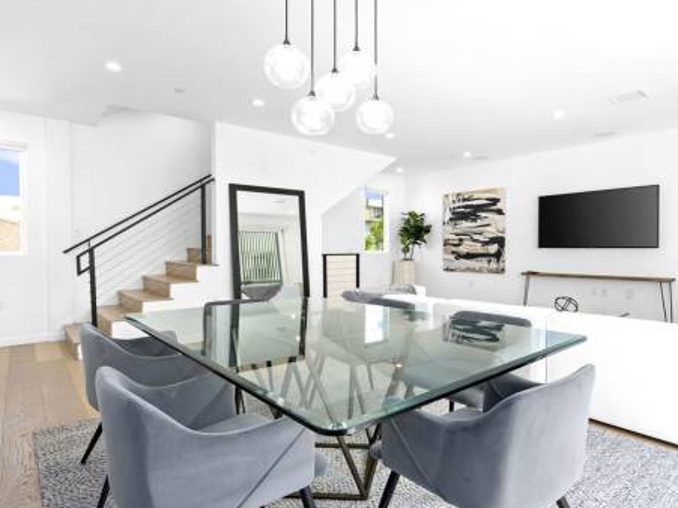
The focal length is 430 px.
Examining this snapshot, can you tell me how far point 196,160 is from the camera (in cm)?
604

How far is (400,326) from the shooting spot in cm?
225

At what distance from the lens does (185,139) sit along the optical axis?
19.6ft

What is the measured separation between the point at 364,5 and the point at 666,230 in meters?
4.88

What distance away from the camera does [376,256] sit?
8162 millimetres

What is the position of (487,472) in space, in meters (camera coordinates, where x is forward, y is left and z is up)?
(1.11, -0.40, -0.58)

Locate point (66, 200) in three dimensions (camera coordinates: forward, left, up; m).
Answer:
(5.10, 3.03, 0.60)

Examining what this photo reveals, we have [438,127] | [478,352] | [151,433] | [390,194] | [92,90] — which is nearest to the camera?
[151,433]

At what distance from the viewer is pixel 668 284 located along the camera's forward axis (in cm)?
507

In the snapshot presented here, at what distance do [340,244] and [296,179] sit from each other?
2139 mm

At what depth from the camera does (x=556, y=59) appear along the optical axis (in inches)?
125

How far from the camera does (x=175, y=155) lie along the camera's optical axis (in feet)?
19.3

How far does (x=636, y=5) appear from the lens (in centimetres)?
242

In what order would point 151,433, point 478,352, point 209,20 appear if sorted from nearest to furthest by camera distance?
1. point 151,433
2. point 478,352
3. point 209,20

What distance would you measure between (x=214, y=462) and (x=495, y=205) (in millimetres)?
6682

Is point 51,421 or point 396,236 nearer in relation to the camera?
point 51,421

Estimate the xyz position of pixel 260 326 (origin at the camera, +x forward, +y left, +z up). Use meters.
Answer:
(2.35, 0.41, -0.39)

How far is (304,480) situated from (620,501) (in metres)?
1.43

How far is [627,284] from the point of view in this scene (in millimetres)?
5450

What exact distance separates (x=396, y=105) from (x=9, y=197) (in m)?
4.28

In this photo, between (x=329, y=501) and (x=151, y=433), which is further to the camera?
(x=329, y=501)

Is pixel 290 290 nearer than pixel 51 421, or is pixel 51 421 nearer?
pixel 51 421

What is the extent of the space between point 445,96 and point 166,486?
3.91m
